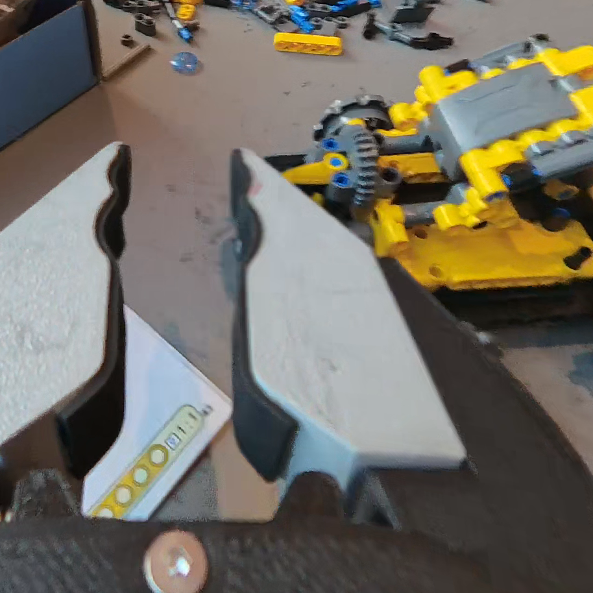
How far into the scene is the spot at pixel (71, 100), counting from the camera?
Around 254mm.

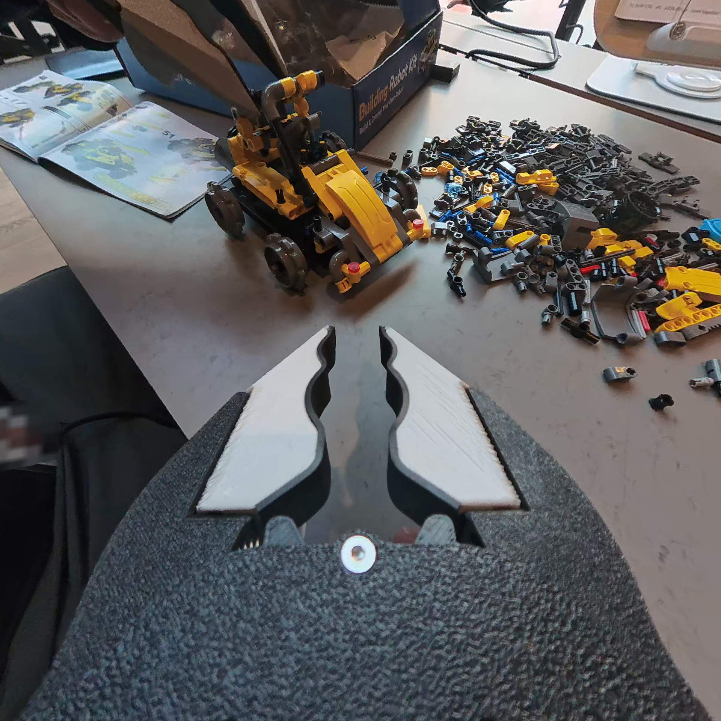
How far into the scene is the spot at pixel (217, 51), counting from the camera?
Around 155mm.

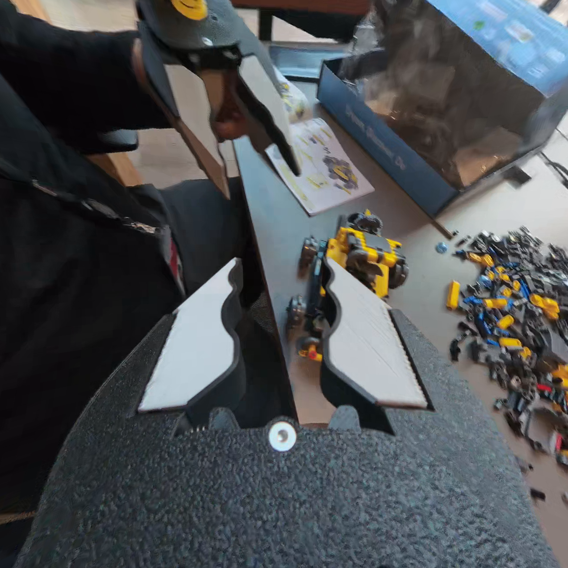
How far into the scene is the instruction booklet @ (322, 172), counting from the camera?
Around 380mm.

